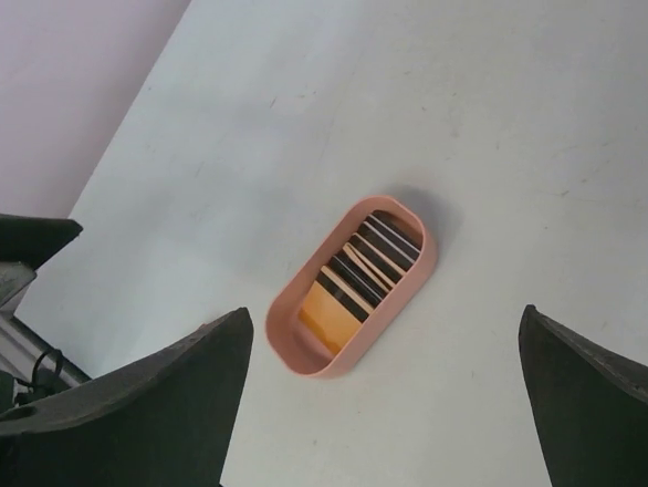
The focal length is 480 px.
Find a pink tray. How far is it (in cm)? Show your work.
Location: (307, 359)
Edges: (286, 366), (413, 214)
Apparent size = sqrt((413 - 286)^2 + (366 - 214)^2) = 198 px
Real size ≈ 19.2 cm
Depth = focal length * real size / apparent size = 480 * 19.2 / 198 = 46.5 cm
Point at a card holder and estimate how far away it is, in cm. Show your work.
Location: (366, 270)
Edges: (286, 366), (413, 214)
Apparent size = sqrt((413 - 286)^2 + (366 - 214)^2) = 198 px
Real size ≈ 19.2 cm
Depth = focal length * real size / apparent size = 480 * 19.2 / 198 = 46.5 cm
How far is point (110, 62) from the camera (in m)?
0.804
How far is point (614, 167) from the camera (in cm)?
42.8
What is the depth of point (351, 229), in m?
0.494
